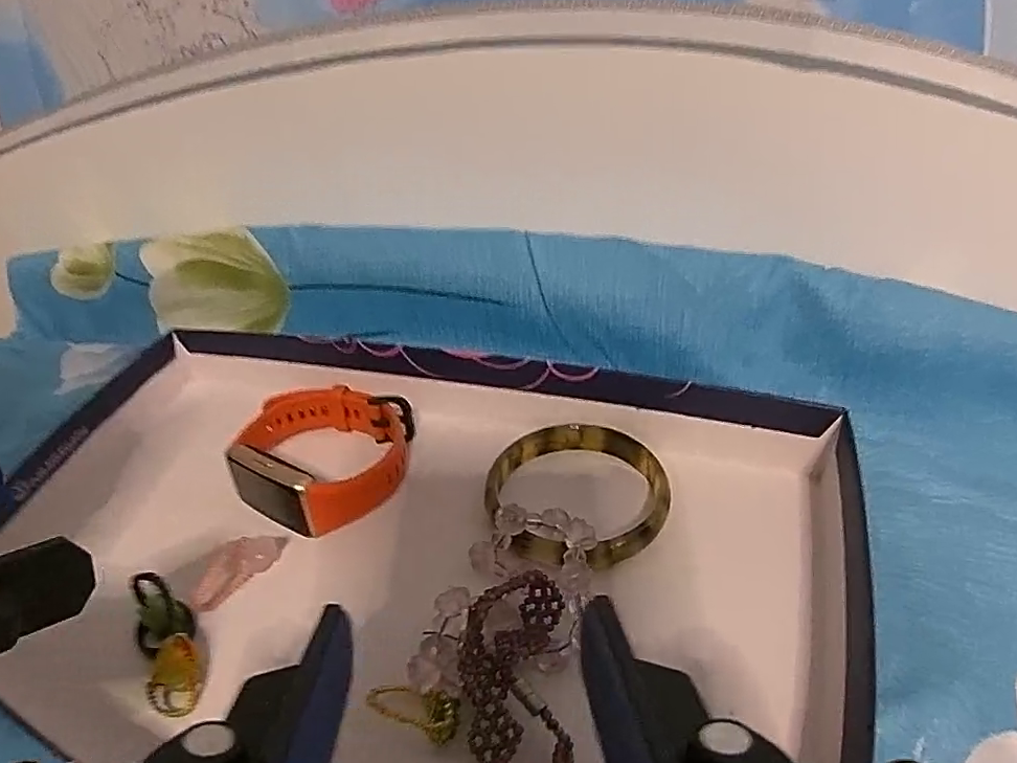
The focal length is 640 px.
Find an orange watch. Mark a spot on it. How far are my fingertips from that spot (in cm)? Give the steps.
Where the fingertips would meet: pixel (468, 638), depth: about 12.9 cm
Orange watch: pixel (281, 490), depth: about 20.6 cm
Forward = object depth - fingertip depth = 20.6 - 12.9 = 7.7 cm
Right of the fingertips: about -6.1 cm
Down from the fingertips: about -2.7 cm
Straight-line distance = sqrt(forward^2 + right^2 + down^2) = sqrt(7.7^2 + (-6.1)^2 + (-2.7)^2) = 10.2 cm
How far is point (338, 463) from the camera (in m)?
0.244
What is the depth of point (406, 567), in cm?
20.2
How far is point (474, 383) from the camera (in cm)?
24.3
